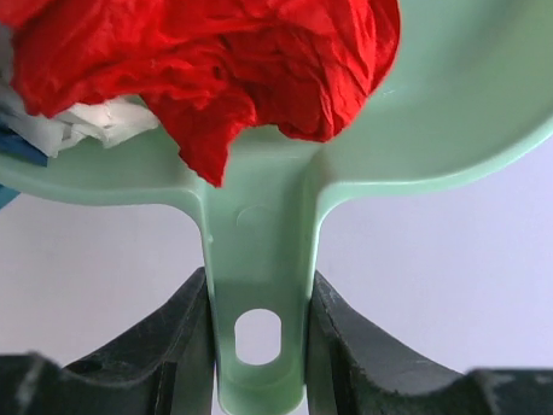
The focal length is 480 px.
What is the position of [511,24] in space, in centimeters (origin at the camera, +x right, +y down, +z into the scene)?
(5.1, -4.0, 10.5)

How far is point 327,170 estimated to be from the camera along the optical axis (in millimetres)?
102

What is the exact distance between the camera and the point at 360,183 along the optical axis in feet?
0.327

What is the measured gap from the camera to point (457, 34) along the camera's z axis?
0.358 ft

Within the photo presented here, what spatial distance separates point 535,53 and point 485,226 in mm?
211

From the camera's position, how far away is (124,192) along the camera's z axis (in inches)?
3.83

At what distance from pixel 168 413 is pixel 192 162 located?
4.6cm

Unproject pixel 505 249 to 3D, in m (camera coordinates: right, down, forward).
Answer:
(0.140, 0.026, 0.292)

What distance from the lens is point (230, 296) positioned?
11.7 cm

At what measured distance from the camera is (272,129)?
0.351ft

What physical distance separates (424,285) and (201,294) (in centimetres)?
21.8

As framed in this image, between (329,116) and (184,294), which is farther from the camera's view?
(184,294)

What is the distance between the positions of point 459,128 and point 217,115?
5.4cm

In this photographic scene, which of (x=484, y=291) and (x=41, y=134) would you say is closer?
(x=41, y=134)

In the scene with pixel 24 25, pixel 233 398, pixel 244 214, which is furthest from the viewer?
pixel 233 398

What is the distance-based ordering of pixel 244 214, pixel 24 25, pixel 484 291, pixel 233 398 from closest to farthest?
pixel 24 25 < pixel 244 214 < pixel 233 398 < pixel 484 291

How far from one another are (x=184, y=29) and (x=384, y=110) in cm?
5.4

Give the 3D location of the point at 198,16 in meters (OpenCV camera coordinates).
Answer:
(-0.013, -0.031, 0.078)

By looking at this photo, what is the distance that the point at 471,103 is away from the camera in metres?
0.108

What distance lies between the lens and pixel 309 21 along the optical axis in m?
0.077

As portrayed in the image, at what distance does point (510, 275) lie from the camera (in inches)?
11.55
